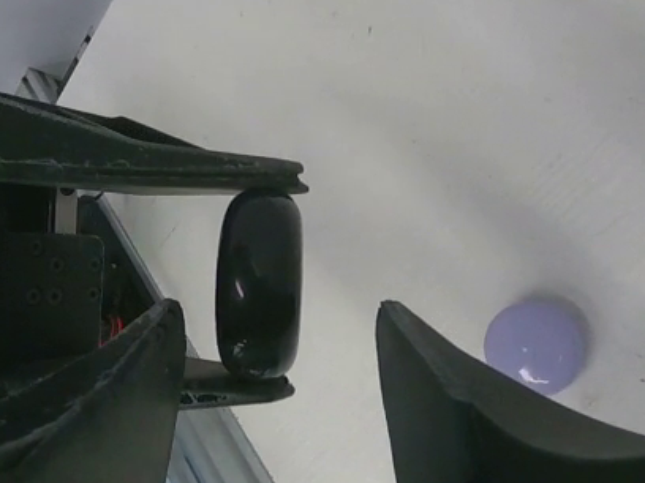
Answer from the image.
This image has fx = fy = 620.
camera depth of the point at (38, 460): 5.7 centimetres.
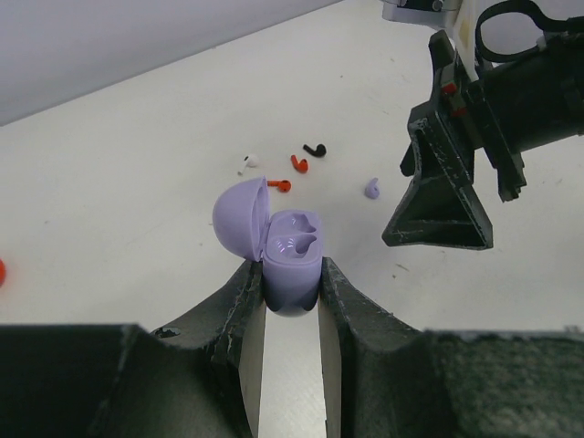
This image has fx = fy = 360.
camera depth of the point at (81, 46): 47.6 centimetres.
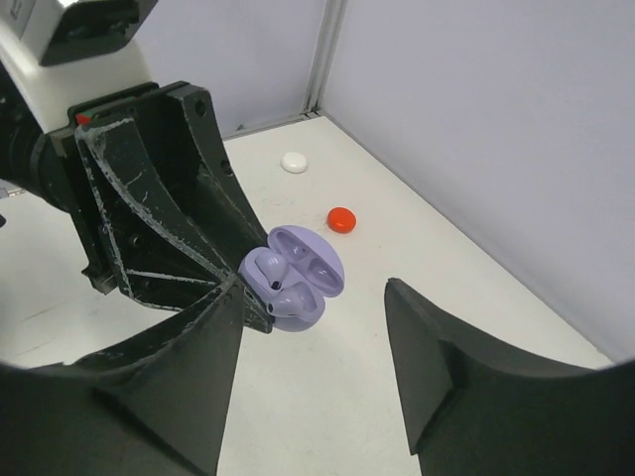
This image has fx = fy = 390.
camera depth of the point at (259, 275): 19.1 centimetres.
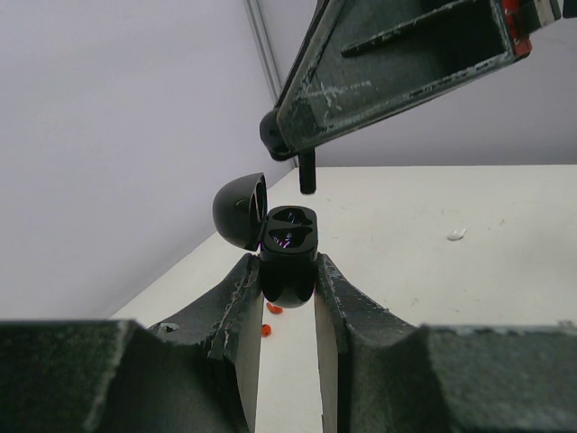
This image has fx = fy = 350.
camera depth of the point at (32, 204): 52.8 centimetres.
